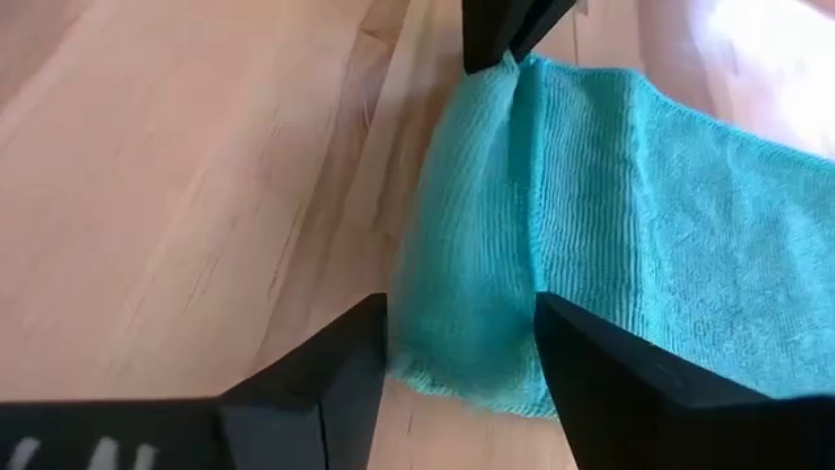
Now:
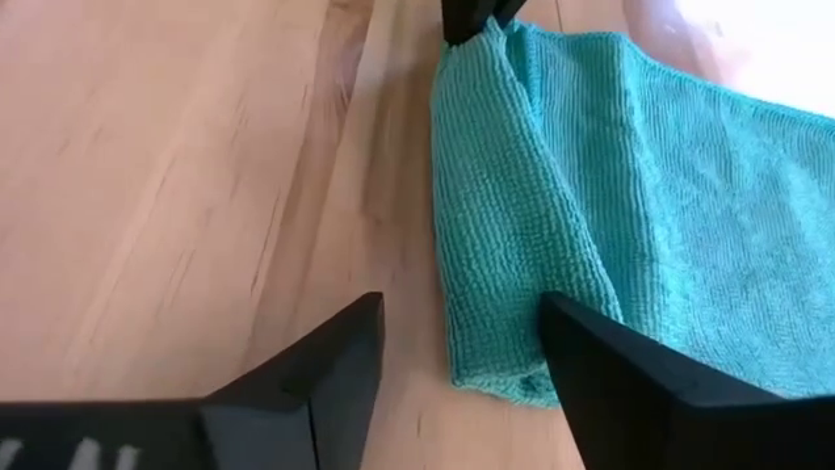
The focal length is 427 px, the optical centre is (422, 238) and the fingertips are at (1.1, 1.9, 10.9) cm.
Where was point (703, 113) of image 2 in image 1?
[709, 151]
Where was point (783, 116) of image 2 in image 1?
[790, 158]
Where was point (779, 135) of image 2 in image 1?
[784, 178]
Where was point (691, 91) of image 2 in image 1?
[700, 128]
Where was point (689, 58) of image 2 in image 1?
[704, 95]
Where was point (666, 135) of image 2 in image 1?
[669, 171]
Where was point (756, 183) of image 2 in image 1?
[756, 223]
